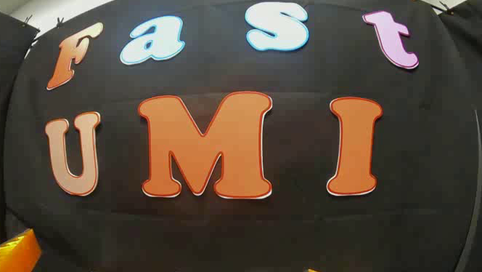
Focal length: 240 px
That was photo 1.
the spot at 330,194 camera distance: 573 mm.
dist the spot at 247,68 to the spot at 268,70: 54 mm.
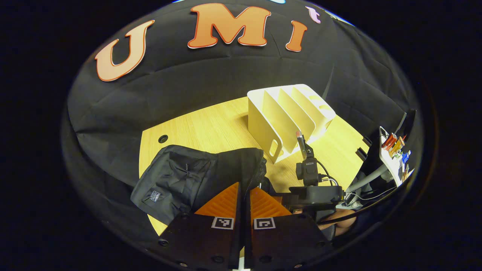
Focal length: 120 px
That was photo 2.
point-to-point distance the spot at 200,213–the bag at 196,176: 262 mm.
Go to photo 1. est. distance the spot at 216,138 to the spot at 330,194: 346 mm.
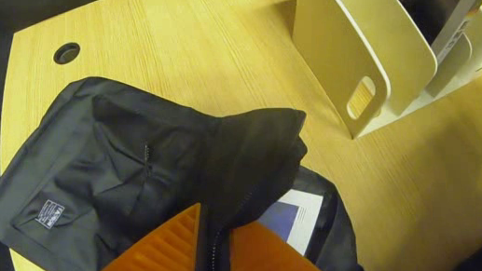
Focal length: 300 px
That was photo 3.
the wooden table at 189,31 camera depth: 494 mm.
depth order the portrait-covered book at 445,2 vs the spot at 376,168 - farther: The spot at 376,168.
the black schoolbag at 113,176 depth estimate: 309 mm.
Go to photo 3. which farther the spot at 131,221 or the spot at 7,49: The spot at 7,49.
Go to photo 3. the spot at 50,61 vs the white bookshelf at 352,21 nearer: The white bookshelf at 352,21.
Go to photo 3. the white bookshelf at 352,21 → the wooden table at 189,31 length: 304 mm.
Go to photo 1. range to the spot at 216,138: 585 mm.
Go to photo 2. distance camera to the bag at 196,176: 316 mm.
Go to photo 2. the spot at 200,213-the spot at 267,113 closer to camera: The spot at 200,213.
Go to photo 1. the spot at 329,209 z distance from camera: 575 mm.
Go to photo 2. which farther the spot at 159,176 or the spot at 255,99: The spot at 255,99.
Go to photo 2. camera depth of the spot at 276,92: 470 mm.
